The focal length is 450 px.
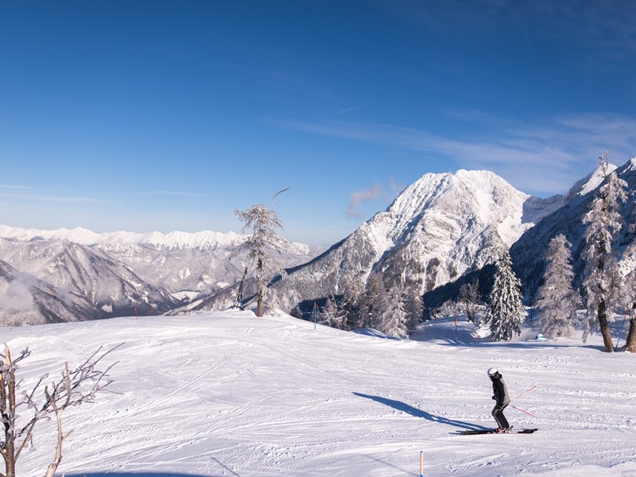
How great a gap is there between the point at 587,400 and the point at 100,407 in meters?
16.5

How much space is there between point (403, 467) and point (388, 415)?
4047mm

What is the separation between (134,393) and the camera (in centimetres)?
1705

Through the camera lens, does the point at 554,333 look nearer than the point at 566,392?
No

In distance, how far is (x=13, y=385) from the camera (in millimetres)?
4619

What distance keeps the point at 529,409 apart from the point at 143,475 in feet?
36.9

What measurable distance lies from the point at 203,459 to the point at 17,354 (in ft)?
59.8

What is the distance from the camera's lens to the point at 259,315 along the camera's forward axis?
36248 mm

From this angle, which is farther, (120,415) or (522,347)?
(522,347)

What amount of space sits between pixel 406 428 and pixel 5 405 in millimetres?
10233

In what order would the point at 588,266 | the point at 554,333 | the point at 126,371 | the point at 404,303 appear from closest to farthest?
1. the point at 126,371
2. the point at 588,266
3. the point at 554,333
4. the point at 404,303

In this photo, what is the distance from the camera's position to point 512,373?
19.3 m

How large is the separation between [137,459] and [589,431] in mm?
11617

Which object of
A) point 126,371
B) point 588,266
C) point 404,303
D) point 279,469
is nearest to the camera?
point 279,469

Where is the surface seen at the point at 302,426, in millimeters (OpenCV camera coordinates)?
(-457, 5457, 12973)

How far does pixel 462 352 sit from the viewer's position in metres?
24.2

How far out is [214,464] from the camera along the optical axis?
34.6ft

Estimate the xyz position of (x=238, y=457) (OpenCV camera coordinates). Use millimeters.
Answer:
(-1944, 5372, 10921)

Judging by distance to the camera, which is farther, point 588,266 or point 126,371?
point 588,266

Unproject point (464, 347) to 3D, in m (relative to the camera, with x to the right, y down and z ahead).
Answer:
(8.50, 6.33, 26.30)

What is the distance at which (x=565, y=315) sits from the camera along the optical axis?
26.6 meters

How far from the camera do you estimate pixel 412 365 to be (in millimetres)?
21164

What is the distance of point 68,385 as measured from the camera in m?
4.52
